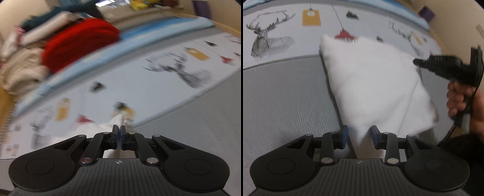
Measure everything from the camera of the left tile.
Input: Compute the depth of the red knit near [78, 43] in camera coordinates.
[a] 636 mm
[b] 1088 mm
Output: a
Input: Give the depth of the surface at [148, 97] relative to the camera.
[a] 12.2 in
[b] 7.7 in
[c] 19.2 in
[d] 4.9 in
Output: a
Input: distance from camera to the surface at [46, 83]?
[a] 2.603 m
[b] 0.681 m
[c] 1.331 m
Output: b
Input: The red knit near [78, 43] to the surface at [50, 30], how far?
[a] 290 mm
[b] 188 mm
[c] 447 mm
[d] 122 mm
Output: a
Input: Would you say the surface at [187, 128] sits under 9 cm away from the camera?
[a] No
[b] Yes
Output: a
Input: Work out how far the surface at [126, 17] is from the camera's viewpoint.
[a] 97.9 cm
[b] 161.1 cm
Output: a
